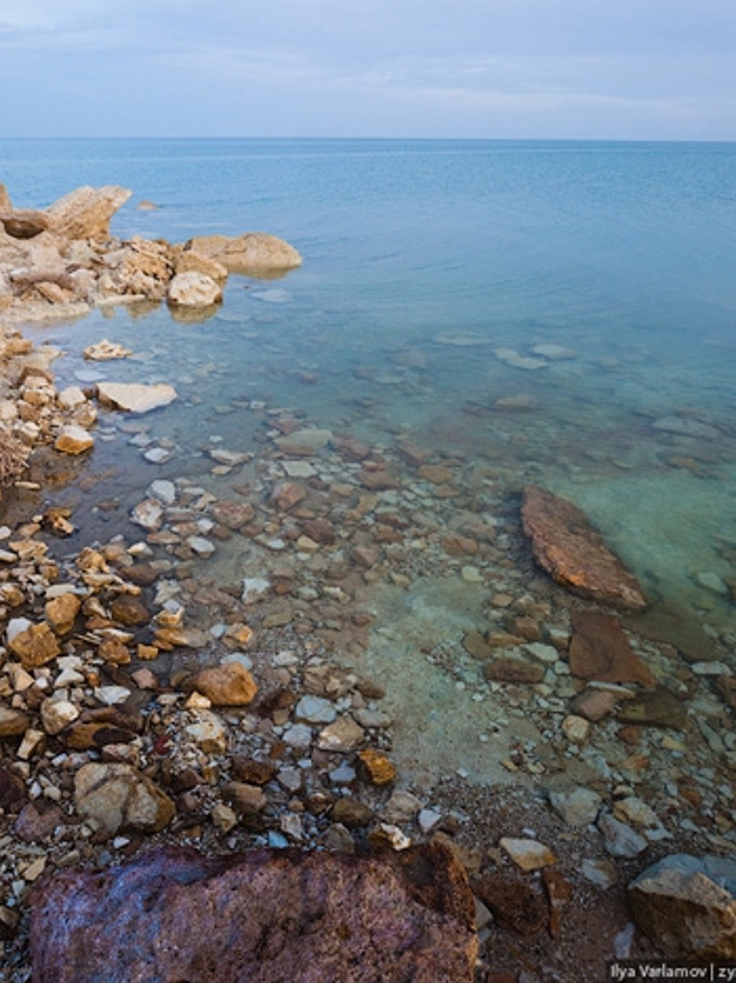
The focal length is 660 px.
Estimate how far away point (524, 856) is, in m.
3.648
